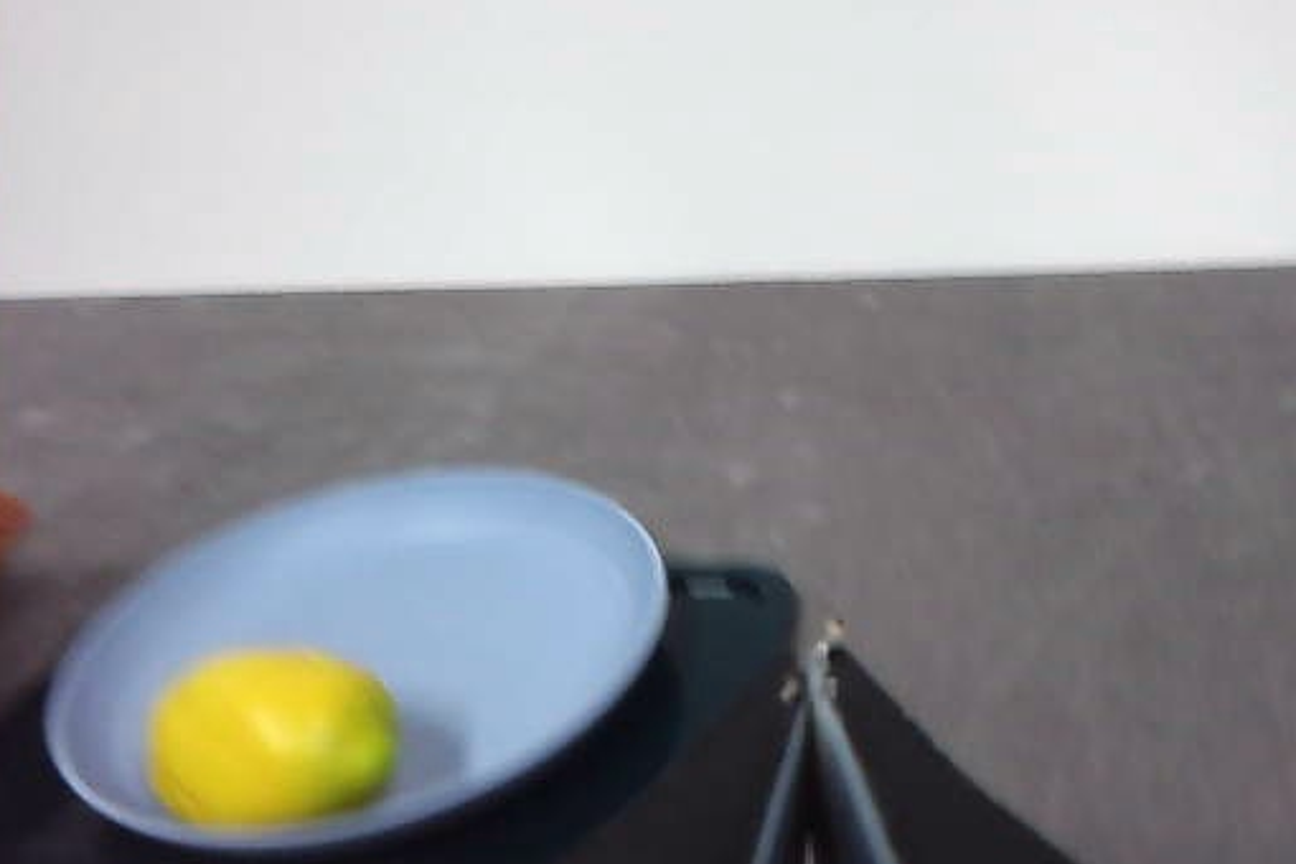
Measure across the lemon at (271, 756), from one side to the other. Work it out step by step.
Actual size: about 4.9 cm
Edge pixels: (271, 651), (271, 827)
Apparent size = 827 - 651 = 176 px
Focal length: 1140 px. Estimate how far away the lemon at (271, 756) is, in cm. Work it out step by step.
Depth = focal length * actual size / apparent size = 1140 * 4.9 / 176 = 31.7 cm
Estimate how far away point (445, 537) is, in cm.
46.1
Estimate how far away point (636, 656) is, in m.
0.371
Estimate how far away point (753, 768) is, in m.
0.098
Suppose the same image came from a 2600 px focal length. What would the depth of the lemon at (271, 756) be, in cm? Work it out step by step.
Depth = focal length * actual size / apparent size = 2600 * 4.9 / 176 = 72.4 cm
